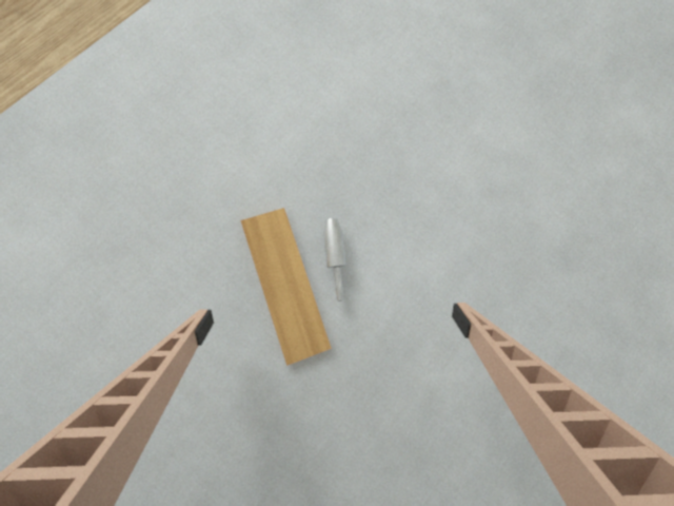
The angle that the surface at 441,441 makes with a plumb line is 90 deg.
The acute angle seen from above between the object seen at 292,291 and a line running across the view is 71 deg.
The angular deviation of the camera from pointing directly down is 11 deg.
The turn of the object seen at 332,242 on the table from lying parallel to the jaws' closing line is 85 deg.
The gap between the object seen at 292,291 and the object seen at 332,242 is 0.4 in.
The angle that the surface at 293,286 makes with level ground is 0 deg.
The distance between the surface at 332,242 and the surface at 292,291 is 1.3 in.
